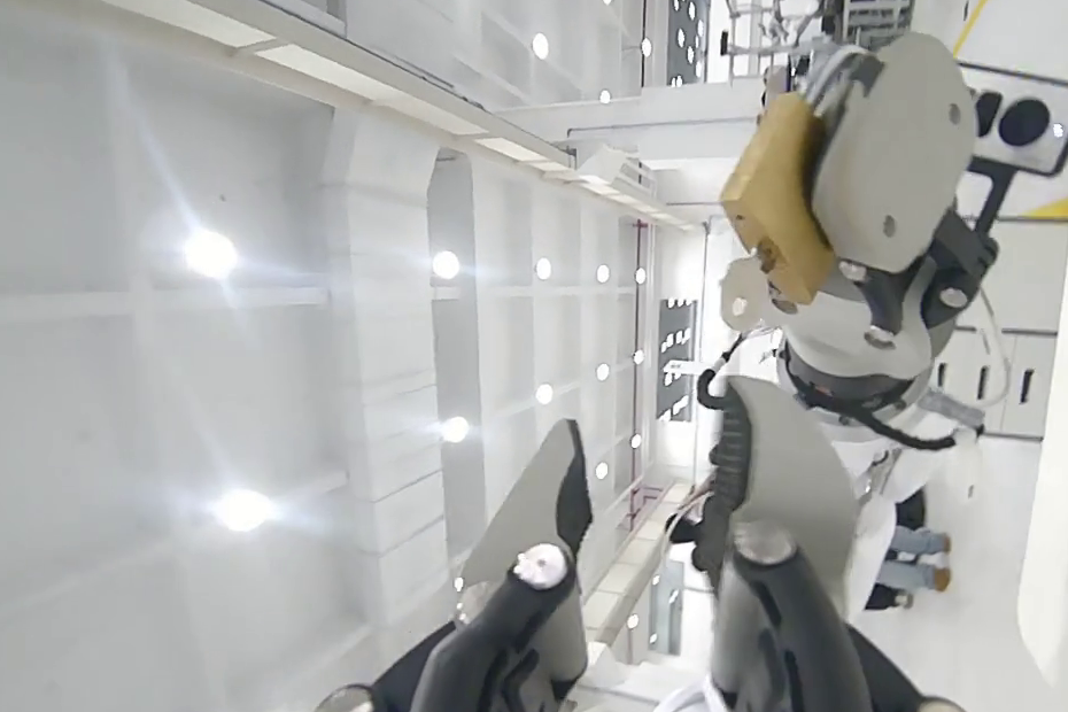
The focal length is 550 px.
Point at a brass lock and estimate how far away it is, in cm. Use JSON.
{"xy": [764, 198], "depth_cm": 13.4}
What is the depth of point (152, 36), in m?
2.336
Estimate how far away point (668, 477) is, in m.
6.449
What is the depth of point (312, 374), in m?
3.358
